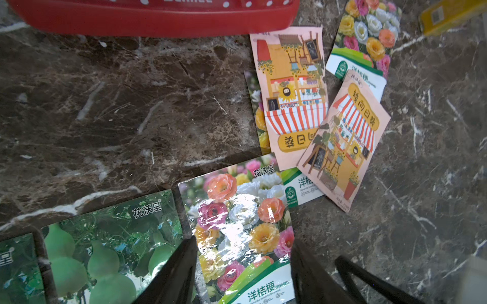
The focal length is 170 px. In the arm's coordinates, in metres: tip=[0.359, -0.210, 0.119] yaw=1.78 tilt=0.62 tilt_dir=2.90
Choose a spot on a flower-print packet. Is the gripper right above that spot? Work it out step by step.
Flower-print packet: pixel (369, 29)
Spot straight below the gripper: (215, 207)
Offset right in the image ~ 0.255 m
Offset up in the image ~ 0.257 m
Image right, in the arm's axes = (cos(yaw), sin(yaw)) = (cos(1.78), sin(1.78)) = (-0.208, 0.978)
Image up, in the arm's axes = (-sin(yaw), cos(yaw)) = (-0.978, -0.208)
Move = offset right * image right + offset up * image up = 0.255 * (-0.208, 0.978) + 0.257 * (-0.978, -0.208) = (-0.304, 0.196) m
New position = tip + move = (0.359, -0.210) + (-0.304, 0.196) = (0.055, -0.014) m
Distance to move = sqrt((-0.304)**2 + 0.196**2) = 0.362 m
Lined up (within 0.02 m)? 0.362 >= 0.02, so no
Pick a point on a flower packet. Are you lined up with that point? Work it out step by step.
Flower packet: pixel (333, 163)
Spot straight below the gripper: (215, 207)
Offset right in the image ~ 0.166 m
Offset up in the image ~ 0.046 m
Image right, in the arm's axes = (cos(yaw), sin(yaw)) = (cos(1.78), sin(1.78)) = (-0.208, 0.978)
Image up, in the arm's axes = (-sin(yaw), cos(yaw)) = (-0.978, -0.208)
Move = offset right * image right + offset up * image up = 0.166 * (-0.208, 0.978) + 0.046 * (-0.978, -0.208) = (-0.080, 0.153) m
New position = tip + move = (0.359, -0.210) + (-0.080, 0.153) = (0.279, -0.057) m
Distance to move = sqrt((-0.080)**2 + 0.153**2) = 0.173 m
Lined up (within 0.02 m)? 0.173 >= 0.02, so no
